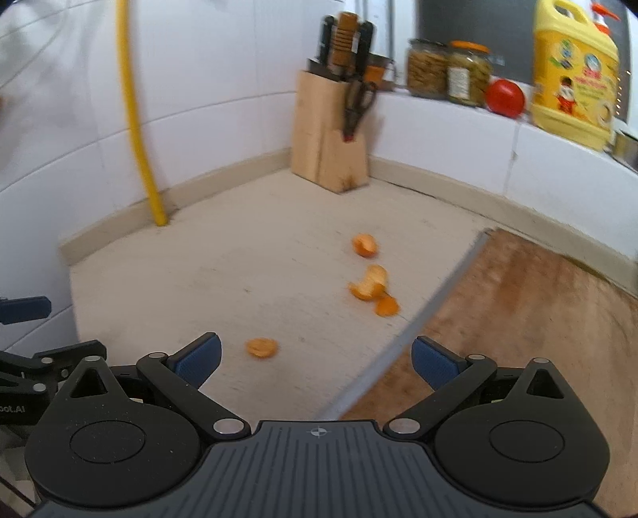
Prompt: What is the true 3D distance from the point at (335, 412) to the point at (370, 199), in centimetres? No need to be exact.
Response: 37

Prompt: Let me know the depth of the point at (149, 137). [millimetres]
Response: 401

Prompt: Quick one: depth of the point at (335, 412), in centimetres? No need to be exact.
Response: 20

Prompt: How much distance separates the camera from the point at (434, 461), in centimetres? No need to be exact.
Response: 4

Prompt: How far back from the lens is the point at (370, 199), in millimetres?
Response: 480

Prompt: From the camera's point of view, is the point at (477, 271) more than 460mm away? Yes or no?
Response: no

